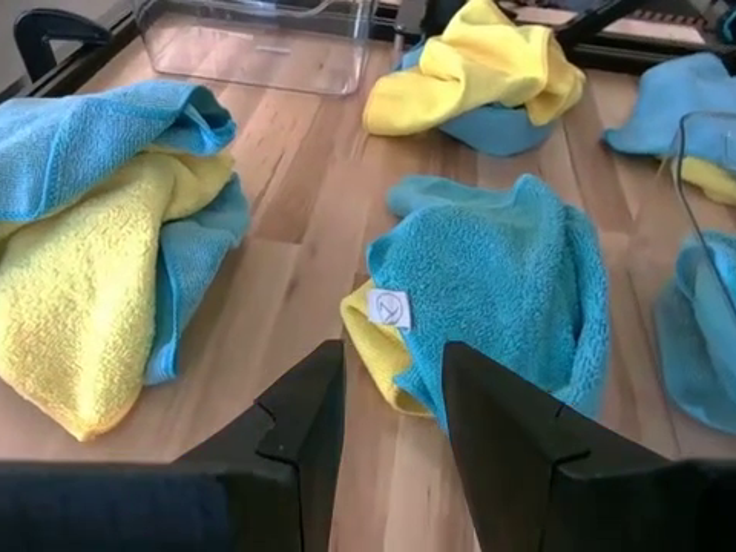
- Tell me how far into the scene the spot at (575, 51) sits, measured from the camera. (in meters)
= 0.613
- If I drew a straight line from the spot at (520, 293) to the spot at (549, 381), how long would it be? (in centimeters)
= 4.8
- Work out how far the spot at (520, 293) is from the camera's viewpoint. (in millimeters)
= 270
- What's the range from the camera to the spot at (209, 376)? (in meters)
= 0.294
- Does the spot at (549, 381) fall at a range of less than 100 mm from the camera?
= No
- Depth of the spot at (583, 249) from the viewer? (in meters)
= 0.294
